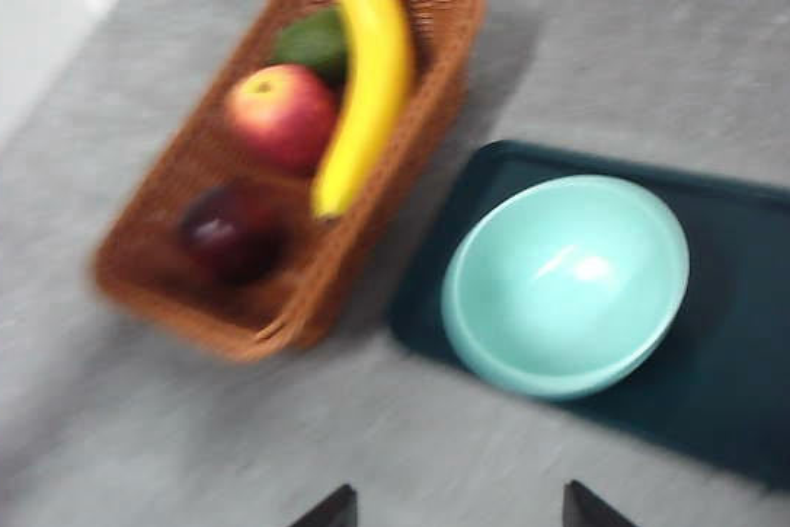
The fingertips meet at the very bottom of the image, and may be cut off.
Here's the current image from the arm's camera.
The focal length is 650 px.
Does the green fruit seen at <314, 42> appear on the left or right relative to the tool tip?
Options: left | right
left
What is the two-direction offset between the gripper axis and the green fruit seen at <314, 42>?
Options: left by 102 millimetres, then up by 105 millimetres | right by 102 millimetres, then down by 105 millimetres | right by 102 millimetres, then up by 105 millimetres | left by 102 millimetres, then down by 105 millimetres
left by 102 millimetres, then up by 105 millimetres
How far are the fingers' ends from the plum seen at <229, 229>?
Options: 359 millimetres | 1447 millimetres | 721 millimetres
359 millimetres
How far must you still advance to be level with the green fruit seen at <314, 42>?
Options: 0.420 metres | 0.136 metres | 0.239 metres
0.420 metres
